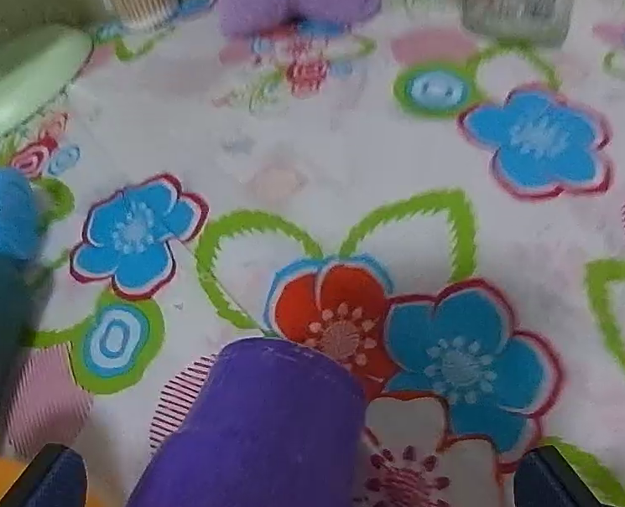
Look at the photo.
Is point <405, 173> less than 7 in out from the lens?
No
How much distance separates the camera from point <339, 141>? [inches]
10.7 in
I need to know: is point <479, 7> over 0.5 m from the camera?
No
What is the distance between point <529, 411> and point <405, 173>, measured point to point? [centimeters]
12.9 cm
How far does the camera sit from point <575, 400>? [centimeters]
16.8 cm
